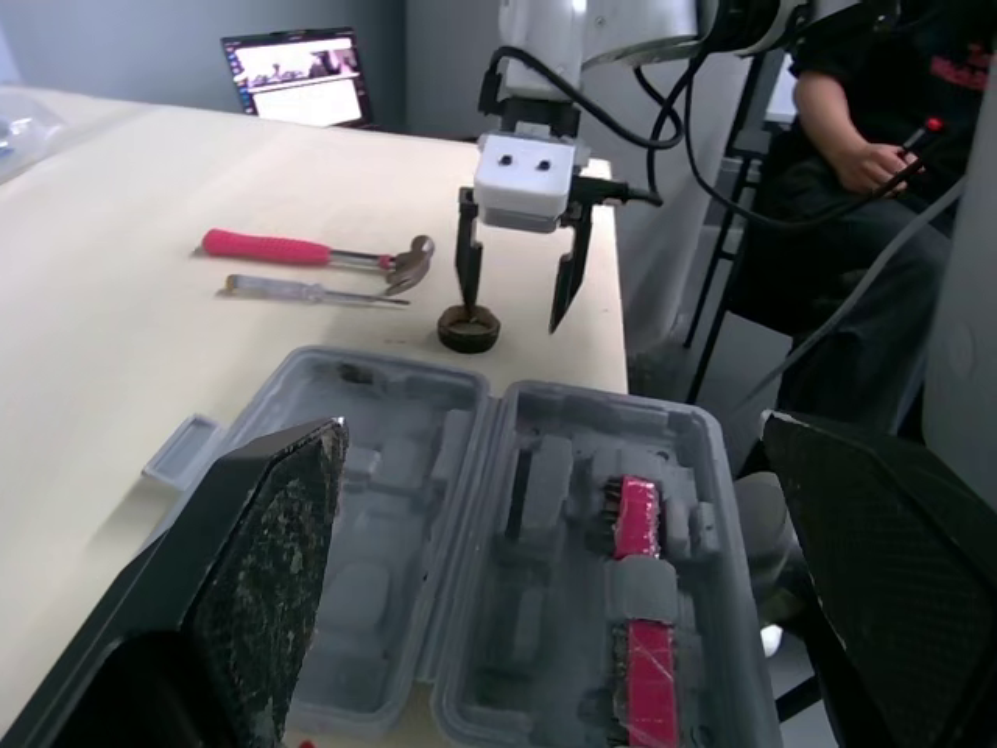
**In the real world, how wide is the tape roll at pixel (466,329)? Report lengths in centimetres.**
4.1 centimetres or so.

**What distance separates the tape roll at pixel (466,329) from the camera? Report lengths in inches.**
It's about 15.5 inches away.

